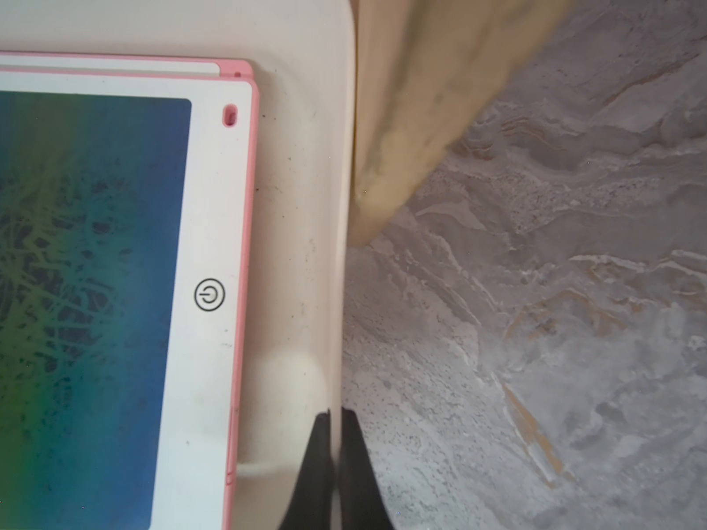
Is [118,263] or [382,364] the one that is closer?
[118,263]

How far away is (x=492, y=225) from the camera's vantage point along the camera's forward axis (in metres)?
0.168

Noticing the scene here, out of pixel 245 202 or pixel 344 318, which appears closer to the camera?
pixel 245 202

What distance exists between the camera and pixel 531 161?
6.85 inches

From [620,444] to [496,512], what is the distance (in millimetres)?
72

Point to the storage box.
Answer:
(307, 229)

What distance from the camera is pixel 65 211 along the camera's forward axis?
110 millimetres

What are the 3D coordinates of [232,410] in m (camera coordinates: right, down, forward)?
(-0.046, 0.052, 0.111)

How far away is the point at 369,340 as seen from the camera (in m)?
0.156

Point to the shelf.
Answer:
(435, 91)

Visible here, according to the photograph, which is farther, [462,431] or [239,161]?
[462,431]

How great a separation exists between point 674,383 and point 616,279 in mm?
57

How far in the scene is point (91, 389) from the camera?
10.7 cm

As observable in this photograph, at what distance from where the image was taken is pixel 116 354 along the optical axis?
0.108 m

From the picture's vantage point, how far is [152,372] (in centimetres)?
10.9

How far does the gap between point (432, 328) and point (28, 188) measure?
0.619ft

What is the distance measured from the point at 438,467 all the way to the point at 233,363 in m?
0.114

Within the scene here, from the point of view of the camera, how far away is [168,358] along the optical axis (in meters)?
0.110

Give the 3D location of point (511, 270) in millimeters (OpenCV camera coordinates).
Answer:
(84, 3, 167)
